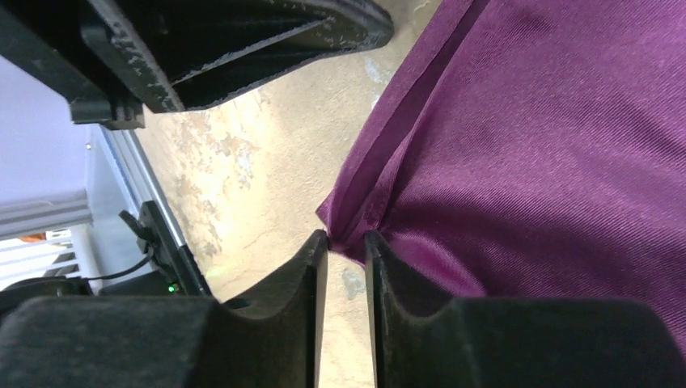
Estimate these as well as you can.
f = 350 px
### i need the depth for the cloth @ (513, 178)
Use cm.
11.3

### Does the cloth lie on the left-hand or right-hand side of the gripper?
right

